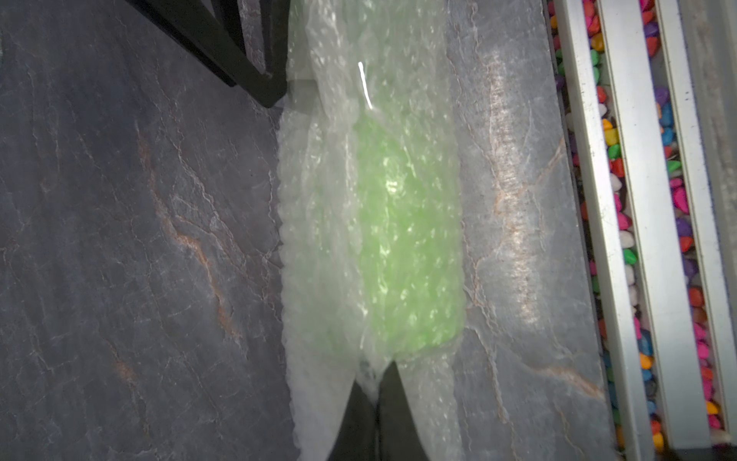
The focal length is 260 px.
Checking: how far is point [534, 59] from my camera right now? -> I'd say 15.7 cm.
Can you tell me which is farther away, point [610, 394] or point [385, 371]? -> I'd go with point [610, 394].
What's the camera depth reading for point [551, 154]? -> Roughly 15.6 cm.
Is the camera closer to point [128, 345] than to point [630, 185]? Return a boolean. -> false
